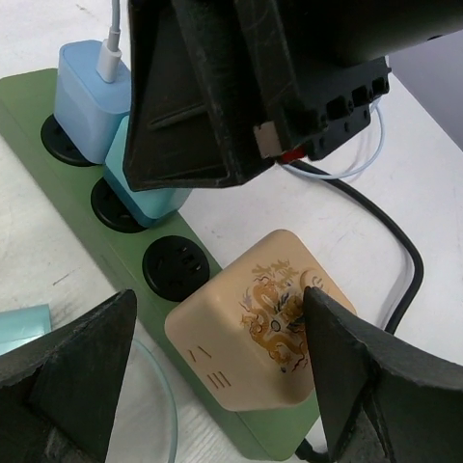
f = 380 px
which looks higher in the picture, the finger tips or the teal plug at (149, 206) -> In the picture, the teal plug at (149, 206) appears higher than the finger tips.
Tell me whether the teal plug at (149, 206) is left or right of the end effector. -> Left, judging by the image.
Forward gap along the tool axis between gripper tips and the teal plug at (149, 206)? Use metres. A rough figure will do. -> About 0.05 m along the axis.
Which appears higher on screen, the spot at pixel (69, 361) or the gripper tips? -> In the picture, the gripper tips appear higher than the spot at pixel (69, 361).
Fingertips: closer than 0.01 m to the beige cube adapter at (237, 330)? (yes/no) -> no
